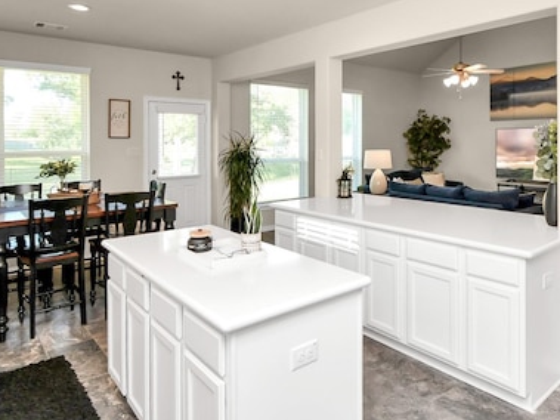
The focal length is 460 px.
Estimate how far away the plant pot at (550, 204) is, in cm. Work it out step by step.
Endpoints: (550, 182), (550, 226)
True size ≈ 28.1 cm
Apparent size = 226 − 182 = 44 px
Distance from the camera = focal length × true size / apparent size = 460 × 28.1 / 44 = 293.8 cm
